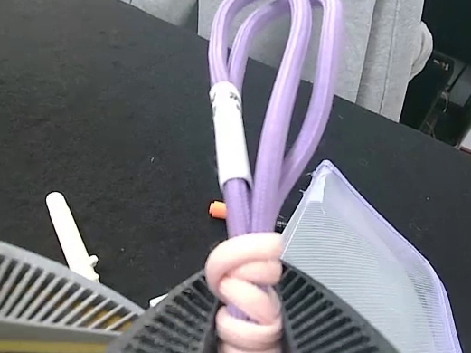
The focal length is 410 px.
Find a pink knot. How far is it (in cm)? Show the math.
Position in the image: (243, 287)
Opposite edges: (216, 323), (281, 322)
Span in pixels = sqrt((281 - 216)^2 + (323 - 322)^2) = 65 px
True span: about 1.6 cm
Distance from the camera = focal length * true span / span in pixels = 410 * 1.6 / 65 = 10.1 cm
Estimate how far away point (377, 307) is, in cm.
27.5
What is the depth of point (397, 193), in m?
0.362
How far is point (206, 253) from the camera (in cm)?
27.8
